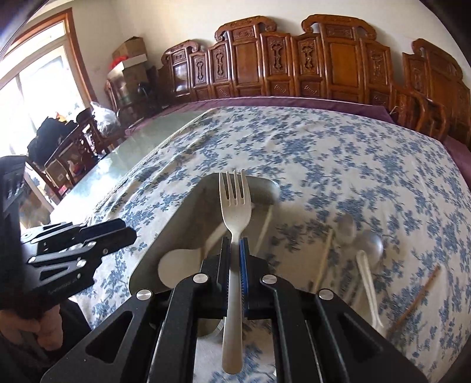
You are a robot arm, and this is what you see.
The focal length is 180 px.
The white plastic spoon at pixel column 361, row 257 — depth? 17.6cm.
